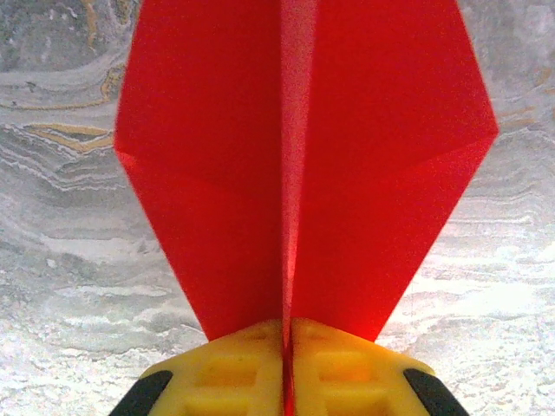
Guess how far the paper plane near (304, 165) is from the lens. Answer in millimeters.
That's 79 mm.

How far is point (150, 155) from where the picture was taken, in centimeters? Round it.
Roughly 8 cm from the viewpoint.

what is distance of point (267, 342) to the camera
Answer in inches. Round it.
About 3 in.

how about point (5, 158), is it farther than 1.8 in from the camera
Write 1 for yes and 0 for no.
1

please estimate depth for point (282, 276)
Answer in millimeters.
About 86 mm.

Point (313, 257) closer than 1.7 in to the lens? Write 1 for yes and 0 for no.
0

